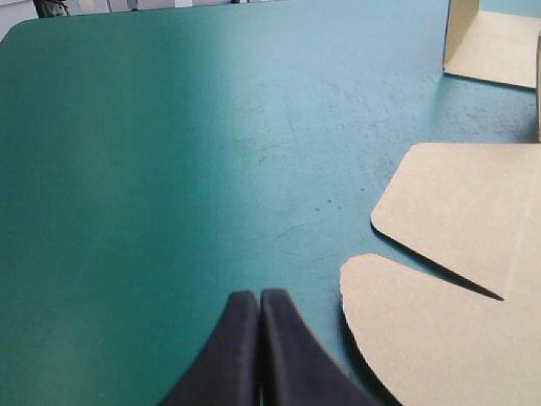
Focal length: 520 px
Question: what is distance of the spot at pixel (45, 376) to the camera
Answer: ~30 cm.

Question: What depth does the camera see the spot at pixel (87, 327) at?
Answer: ~33 cm.

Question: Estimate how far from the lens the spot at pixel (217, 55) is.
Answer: ~60 cm.

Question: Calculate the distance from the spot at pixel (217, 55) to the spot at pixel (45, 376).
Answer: ~41 cm.

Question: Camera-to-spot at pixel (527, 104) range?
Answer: ~50 cm.

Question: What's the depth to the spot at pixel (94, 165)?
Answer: ~45 cm.

